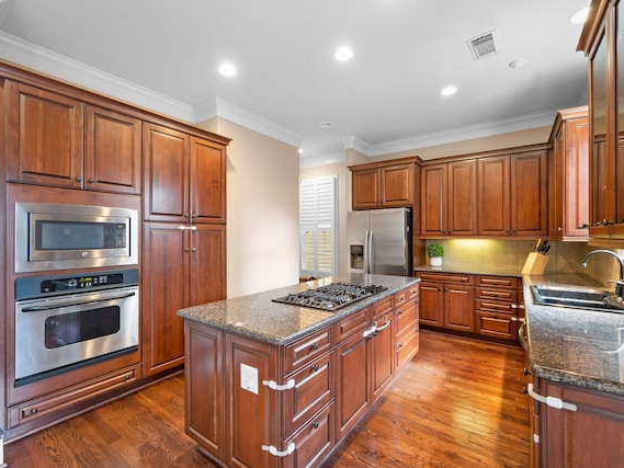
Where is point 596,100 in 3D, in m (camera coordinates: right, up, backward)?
(1.50, 0.71, -1.49)

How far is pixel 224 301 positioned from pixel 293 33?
213cm

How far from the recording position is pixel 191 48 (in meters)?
2.49

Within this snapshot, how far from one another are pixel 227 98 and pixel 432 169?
299 centimetres

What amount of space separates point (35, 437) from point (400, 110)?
4.56 meters

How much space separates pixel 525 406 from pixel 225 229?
3.22 m

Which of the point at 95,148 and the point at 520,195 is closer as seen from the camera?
the point at 95,148

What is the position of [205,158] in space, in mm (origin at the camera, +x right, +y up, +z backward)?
(-1107, 789, -3090)

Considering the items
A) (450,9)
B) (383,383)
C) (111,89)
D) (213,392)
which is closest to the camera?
(213,392)

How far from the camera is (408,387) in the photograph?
2.66 m

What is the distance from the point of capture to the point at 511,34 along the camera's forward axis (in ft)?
7.38

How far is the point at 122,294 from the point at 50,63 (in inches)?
82.0

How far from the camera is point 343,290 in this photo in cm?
233

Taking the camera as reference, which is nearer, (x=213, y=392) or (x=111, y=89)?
(x=213, y=392)

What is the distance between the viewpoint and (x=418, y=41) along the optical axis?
2352 millimetres

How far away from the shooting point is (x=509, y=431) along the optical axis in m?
2.03

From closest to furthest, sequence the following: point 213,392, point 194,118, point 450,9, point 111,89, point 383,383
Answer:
1. point 213,392
2. point 450,9
3. point 383,383
4. point 111,89
5. point 194,118

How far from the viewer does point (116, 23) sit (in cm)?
220

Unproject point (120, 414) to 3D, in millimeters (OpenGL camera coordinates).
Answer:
(-1498, -1418, -2334)

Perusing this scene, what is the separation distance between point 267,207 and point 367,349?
2510mm

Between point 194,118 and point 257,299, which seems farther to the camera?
point 194,118

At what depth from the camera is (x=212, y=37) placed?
2357 mm

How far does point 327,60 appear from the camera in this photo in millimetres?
2654
